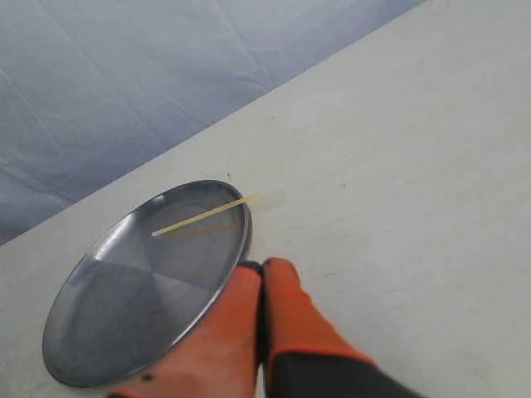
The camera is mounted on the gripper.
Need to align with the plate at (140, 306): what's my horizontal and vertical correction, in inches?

Left: 4.9 inches and down: 7.8 inches

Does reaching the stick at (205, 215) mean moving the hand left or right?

Left

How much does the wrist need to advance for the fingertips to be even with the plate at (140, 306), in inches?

Around 10.0 inches

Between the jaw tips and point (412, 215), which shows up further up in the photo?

Point (412, 215)

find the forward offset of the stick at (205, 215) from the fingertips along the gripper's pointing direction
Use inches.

Around 13.5 inches

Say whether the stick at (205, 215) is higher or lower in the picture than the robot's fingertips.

Higher

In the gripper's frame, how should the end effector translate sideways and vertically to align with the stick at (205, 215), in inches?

Left: 2.6 inches and down: 5.4 inches

